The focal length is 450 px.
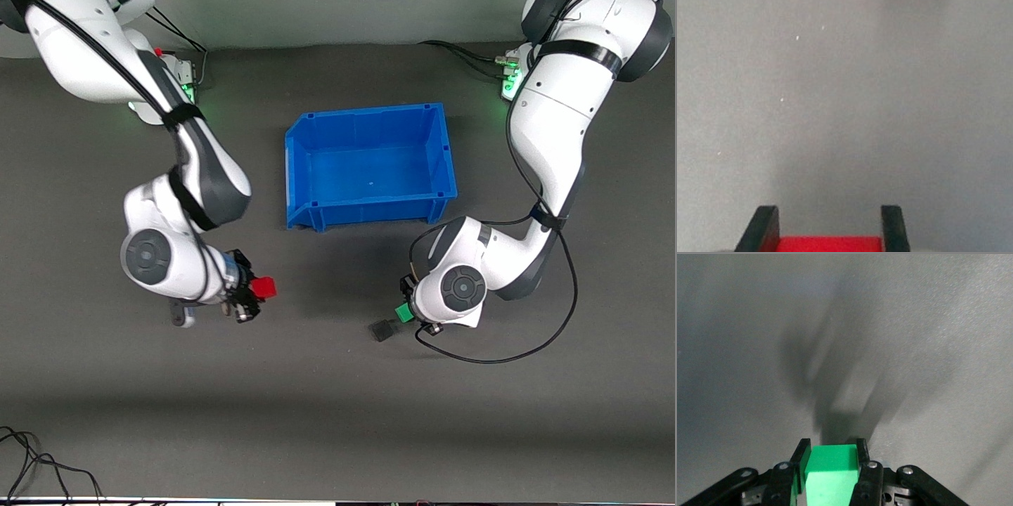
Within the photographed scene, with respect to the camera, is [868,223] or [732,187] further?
[868,223]

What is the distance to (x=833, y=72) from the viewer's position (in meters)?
0.30

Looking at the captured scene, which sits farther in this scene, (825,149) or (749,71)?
(825,149)

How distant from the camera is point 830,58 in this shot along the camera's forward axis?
299 mm

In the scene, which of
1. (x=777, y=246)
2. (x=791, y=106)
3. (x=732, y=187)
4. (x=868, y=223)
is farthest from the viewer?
(x=868, y=223)

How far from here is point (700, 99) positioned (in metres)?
0.30

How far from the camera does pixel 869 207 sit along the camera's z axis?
1.150ft

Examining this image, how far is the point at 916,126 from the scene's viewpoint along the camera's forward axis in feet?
1.07

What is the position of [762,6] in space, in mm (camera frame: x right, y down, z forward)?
(-52, -76, 280)

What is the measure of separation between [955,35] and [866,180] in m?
0.12

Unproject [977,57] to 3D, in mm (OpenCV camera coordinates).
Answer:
(92, -48, 307)

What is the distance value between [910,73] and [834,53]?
2.13 inches

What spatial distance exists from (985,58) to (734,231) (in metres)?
0.22

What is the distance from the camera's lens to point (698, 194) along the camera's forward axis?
1.091ft

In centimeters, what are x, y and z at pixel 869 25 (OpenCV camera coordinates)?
(1.6, -6.7, 29.1)

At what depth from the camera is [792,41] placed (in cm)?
29.1

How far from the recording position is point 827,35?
0.957ft

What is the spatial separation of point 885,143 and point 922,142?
0.090ft

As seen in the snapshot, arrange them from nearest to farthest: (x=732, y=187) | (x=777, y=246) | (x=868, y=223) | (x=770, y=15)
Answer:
(x=777, y=246) < (x=770, y=15) < (x=732, y=187) < (x=868, y=223)

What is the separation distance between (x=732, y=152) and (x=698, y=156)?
0.077 feet

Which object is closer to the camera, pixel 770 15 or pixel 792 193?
pixel 770 15

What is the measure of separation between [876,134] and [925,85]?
49mm

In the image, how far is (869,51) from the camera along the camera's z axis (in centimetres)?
29.9
